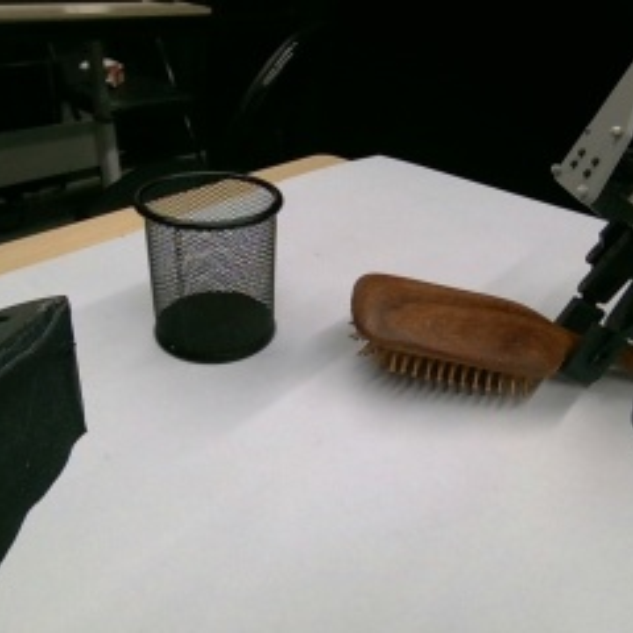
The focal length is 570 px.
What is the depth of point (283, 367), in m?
0.371
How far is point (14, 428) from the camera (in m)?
0.075
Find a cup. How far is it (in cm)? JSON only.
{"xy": [222, 246], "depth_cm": 32.9}
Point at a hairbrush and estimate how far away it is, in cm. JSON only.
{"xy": [454, 336], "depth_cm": 34.0}
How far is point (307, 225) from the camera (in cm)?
56.4
